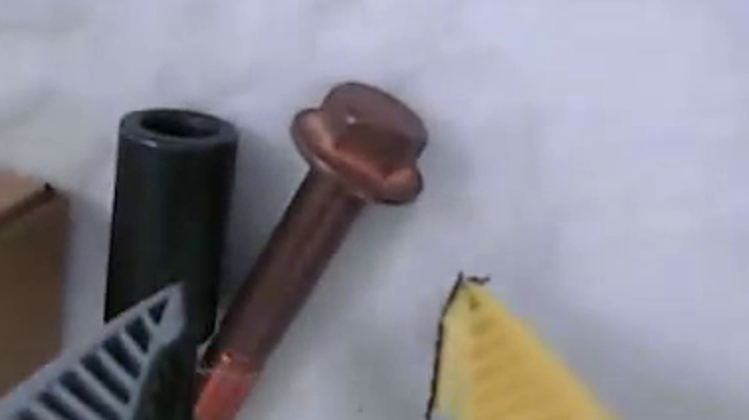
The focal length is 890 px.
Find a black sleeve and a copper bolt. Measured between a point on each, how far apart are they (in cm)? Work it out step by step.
Black sleeve: at (175, 203), depth ≈ 14.7 cm
Copper bolt: at (316, 236), depth ≈ 14.9 cm
Offset across the image ≈ 2.4 cm
Depth offset = 14.9 - 14.7 = 0.2 cm
Distance = √(offset across the image² + depth offset²) = √(2.4² + 0.2²) = 2.4 cm
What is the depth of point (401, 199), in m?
0.144
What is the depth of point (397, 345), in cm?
15.9
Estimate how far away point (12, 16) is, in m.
0.153
